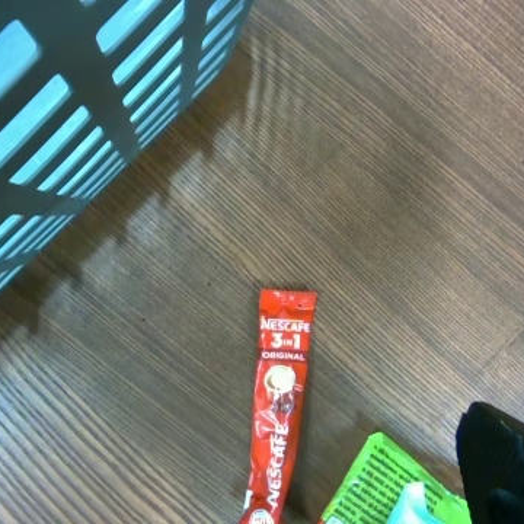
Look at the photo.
What is the lateral distance, with direction, from the gripper tips to the packet at pixel (x=287, y=306)?
=> right 3.7 cm
Find the depth of the packet at pixel (x=287, y=306).
=> around 28.6 cm
